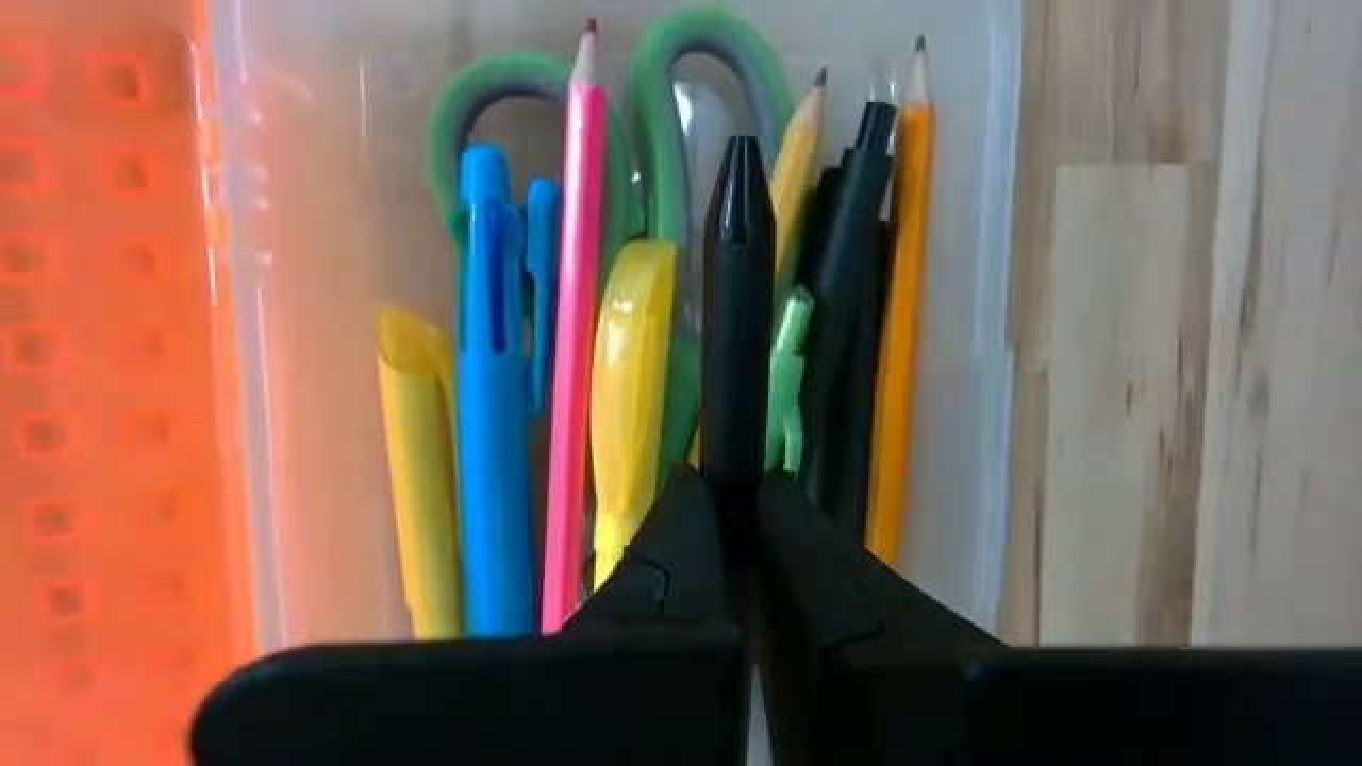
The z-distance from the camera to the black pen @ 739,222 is 8.9 centimeters.
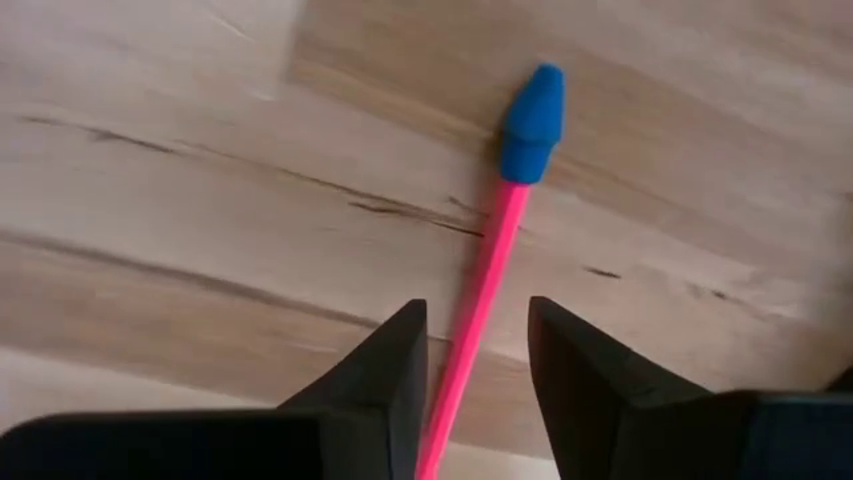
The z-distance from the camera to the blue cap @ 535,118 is 9.8 centimeters.
